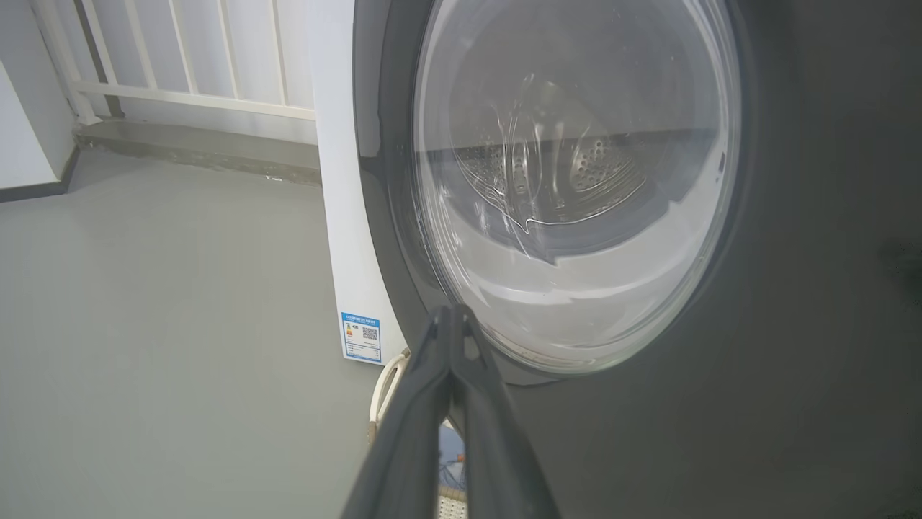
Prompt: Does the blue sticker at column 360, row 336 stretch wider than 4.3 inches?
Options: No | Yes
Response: No

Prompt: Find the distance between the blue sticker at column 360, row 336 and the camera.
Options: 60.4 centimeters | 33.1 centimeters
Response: 60.4 centimeters

